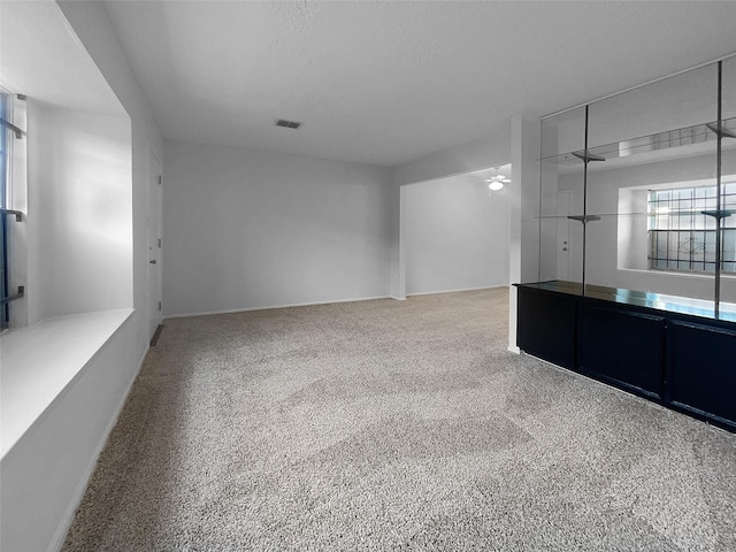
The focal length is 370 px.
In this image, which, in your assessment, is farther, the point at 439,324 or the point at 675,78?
the point at 439,324

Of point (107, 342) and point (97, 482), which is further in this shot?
point (107, 342)

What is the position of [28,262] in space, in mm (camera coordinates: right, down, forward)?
(-2120, -83, 2285)

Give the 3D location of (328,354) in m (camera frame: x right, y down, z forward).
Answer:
(-0.40, 0.80, 3.74)

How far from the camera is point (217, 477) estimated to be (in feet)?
5.97

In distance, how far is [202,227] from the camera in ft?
17.8

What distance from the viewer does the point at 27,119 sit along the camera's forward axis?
227 cm

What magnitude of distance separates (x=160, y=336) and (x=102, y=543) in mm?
3261

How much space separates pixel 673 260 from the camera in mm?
2953

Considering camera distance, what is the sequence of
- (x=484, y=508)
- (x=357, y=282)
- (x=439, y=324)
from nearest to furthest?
1. (x=484, y=508)
2. (x=439, y=324)
3. (x=357, y=282)

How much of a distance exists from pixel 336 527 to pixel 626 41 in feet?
10.9

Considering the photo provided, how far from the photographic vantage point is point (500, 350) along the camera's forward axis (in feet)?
12.7

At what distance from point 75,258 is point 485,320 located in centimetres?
463

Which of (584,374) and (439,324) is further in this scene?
(439,324)

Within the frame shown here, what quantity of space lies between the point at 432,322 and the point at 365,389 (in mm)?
2398

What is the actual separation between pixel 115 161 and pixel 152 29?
3.09 feet

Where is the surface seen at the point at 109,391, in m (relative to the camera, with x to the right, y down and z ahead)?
(-1.61, 0.72, 2.28)

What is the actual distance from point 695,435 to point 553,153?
2.85 metres

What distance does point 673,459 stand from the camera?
2.00 meters

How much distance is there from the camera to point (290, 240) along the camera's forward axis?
6.10 m

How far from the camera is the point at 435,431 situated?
2.26 metres

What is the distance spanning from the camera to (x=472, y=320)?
5219 mm

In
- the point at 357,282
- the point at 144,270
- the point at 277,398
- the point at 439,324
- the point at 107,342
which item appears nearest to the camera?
the point at 107,342
